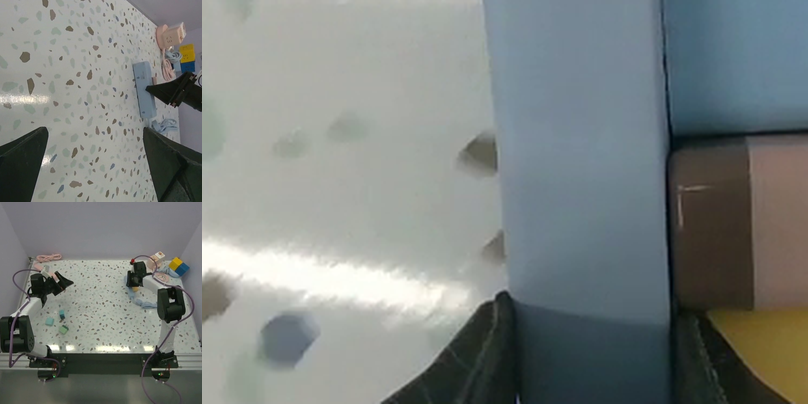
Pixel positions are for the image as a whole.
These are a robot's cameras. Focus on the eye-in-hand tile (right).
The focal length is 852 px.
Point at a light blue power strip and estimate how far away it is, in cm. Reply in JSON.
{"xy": [567, 82], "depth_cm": 13.0}
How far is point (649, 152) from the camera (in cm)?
13.1
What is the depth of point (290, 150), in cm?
18.6
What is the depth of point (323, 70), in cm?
18.1
